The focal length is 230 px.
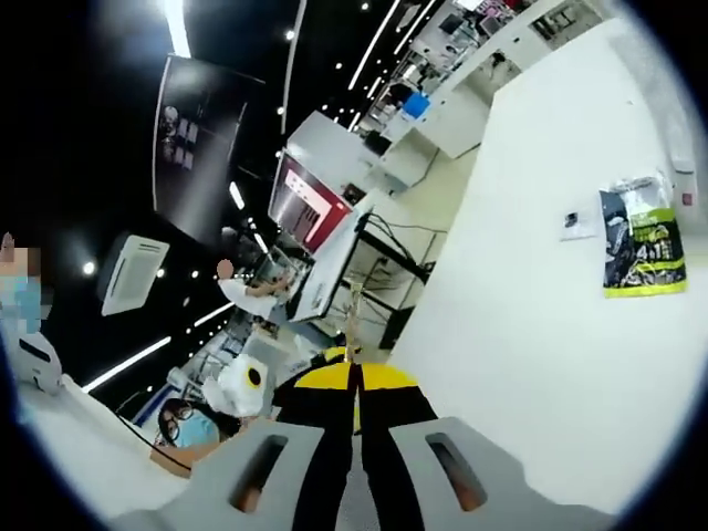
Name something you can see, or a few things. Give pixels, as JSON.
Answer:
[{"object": "foil wrapper", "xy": [352, 324]}, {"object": "green-and-black packet", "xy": [641, 237]}, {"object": "white card", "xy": [573, 220]}]

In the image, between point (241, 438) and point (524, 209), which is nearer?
point (241, 438)

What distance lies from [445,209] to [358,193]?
8.392ft

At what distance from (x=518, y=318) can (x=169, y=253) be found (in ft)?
12.930

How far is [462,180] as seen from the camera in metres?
2.277

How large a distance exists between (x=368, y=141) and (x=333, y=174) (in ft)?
4.166

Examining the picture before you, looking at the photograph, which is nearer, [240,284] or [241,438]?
[241,438]

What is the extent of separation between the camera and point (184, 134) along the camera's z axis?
436mm

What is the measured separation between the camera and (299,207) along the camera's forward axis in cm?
64.4

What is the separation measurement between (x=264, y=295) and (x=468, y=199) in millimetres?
2034

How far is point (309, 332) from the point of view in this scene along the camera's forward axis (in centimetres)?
226.1

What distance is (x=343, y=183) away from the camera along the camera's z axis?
4520 millimetres

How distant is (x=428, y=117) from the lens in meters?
2.333

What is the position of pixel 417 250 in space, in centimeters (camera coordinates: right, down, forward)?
(57.7, -10.1, 214.7)

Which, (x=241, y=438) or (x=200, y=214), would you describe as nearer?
(x=241, y=438)

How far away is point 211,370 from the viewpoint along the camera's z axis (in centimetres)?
432.4

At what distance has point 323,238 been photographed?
68.9 centimetres

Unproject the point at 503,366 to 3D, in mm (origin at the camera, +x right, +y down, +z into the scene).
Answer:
(175, 125, 217)
